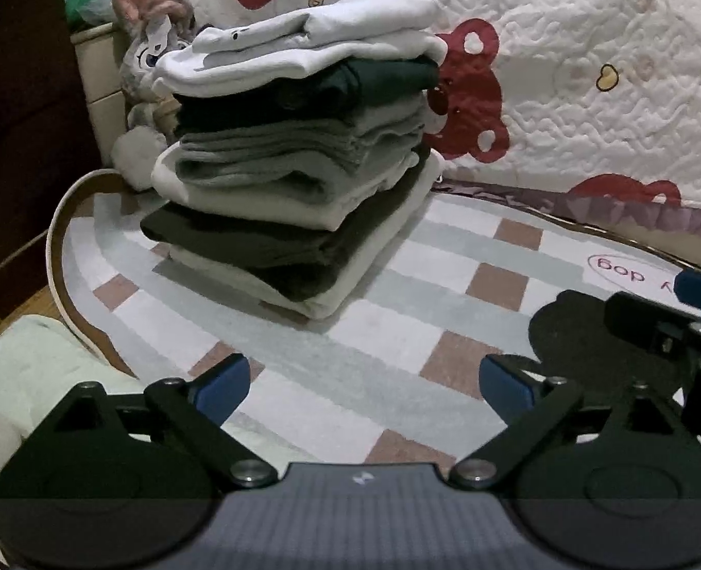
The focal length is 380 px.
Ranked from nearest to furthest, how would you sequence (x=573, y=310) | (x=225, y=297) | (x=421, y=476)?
(x=421, y=476), (x=573, y=310), (x=225, y=297)

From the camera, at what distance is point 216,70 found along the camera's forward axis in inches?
11.78

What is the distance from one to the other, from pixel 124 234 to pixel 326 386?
485 mm

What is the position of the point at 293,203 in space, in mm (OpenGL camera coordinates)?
(-56, 79, -368)

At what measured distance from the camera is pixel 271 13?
0.64 meters

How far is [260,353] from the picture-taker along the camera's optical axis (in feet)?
1.36

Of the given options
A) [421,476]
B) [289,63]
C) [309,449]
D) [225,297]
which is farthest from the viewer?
[225,297]

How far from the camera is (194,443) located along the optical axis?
0.07 m

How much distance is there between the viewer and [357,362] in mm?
397

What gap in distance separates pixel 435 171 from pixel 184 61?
0.43 meters

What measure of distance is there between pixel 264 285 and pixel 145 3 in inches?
27.20

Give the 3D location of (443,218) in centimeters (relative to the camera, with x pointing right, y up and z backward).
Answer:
(14.4, 10.4, -58.1)

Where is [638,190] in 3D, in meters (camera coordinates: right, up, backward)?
(0.451, 0.143, -0.462)

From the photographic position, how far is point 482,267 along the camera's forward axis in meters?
0.49

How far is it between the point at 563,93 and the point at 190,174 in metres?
0.53

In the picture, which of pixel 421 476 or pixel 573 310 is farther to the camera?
pixel 573 310

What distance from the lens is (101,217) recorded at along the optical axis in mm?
562

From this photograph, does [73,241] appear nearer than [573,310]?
No

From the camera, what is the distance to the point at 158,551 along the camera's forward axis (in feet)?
0.13

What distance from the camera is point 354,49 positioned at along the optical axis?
0.973ft

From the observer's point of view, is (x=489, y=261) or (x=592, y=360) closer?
(x=592, y=360)

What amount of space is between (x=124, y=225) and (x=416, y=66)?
1.832 feet

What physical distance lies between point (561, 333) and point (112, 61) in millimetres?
1019
